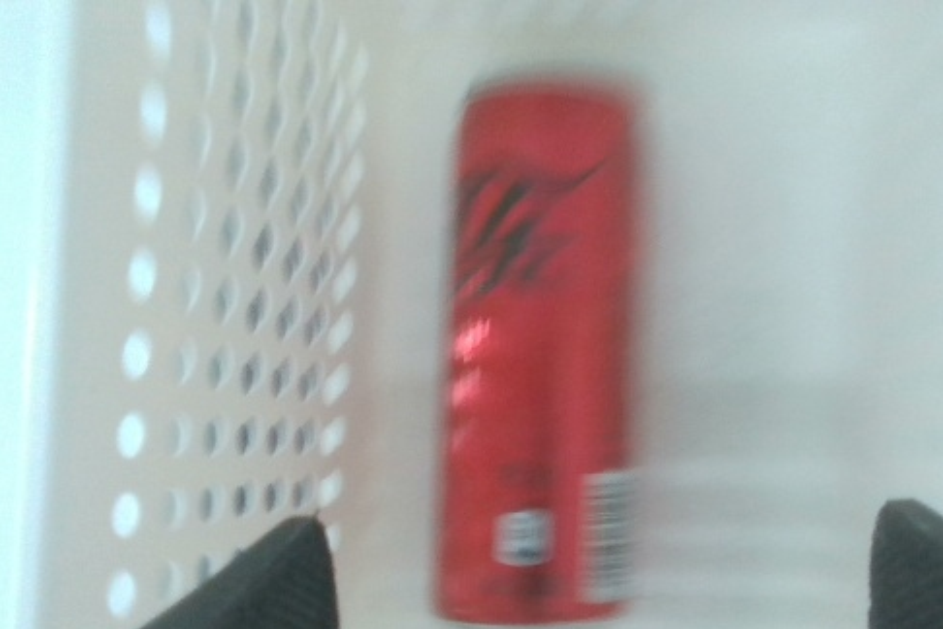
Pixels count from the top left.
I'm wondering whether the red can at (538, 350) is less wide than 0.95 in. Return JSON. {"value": false}
